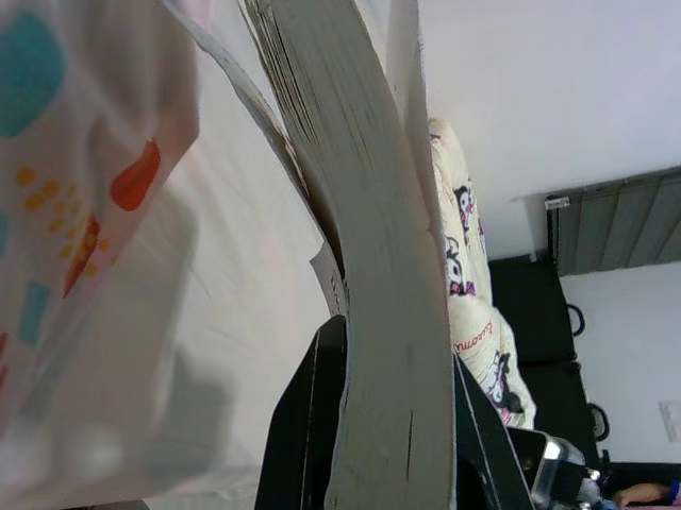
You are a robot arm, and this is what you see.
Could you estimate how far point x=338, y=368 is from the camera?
~3.2in
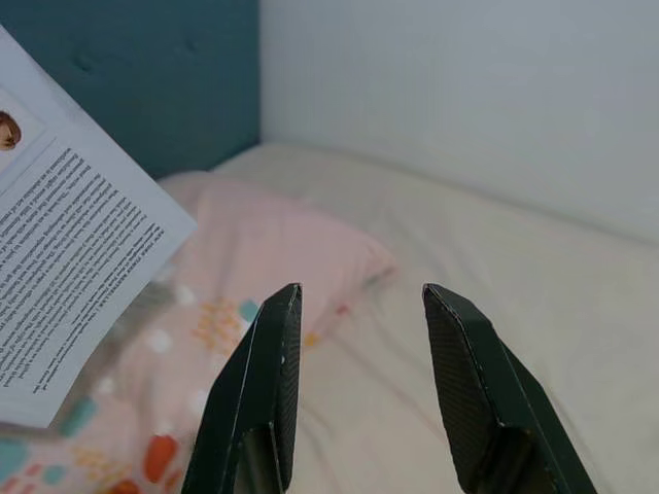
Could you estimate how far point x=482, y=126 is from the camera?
~32.1in
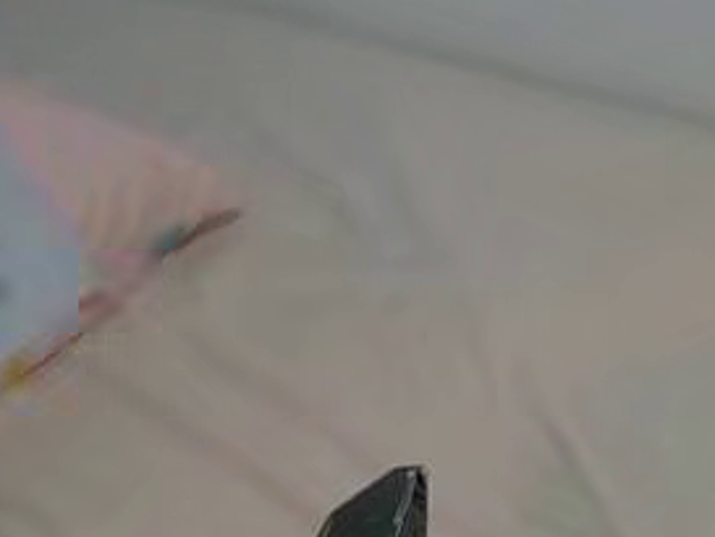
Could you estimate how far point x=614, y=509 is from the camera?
~21.5in
